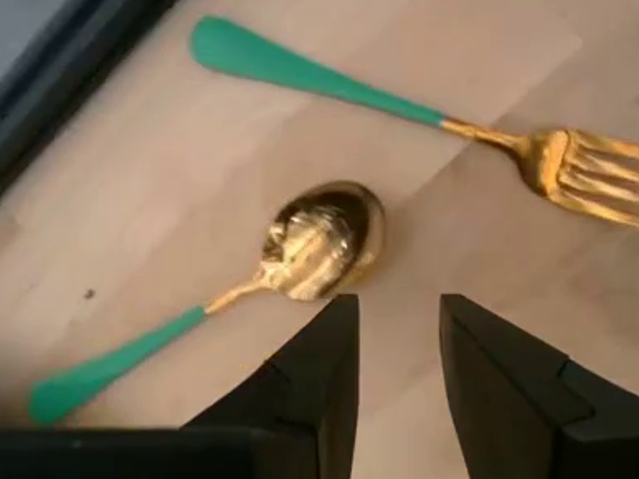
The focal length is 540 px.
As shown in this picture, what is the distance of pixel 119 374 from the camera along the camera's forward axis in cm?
20.8

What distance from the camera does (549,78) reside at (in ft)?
0.51

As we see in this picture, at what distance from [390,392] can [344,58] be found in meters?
0.11

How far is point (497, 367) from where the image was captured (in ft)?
0.24

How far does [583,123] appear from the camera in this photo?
151 millimetres

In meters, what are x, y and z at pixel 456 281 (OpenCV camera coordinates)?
(0.043, 0.013, 0.165)

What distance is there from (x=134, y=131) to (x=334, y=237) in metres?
0.09

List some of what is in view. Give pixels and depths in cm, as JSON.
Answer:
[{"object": "fork", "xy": [542, 152], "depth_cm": 15.3}, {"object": "spoon", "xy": [311, 243], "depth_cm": 16.9}]

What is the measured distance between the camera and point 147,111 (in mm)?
202

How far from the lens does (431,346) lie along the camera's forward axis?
168 millimetres

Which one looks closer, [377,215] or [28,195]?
[377,215]

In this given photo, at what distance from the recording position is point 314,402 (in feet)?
0.22

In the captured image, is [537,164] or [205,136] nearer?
[537,164]

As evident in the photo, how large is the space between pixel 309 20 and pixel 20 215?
0.465 ft

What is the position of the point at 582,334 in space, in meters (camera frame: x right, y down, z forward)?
(0.077, 0.028, 0.152)

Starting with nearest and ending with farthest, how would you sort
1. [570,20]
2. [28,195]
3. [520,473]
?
[520,473] → [570,20] → [28,195]

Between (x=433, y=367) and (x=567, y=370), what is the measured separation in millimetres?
99

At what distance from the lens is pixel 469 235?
0.534 ft
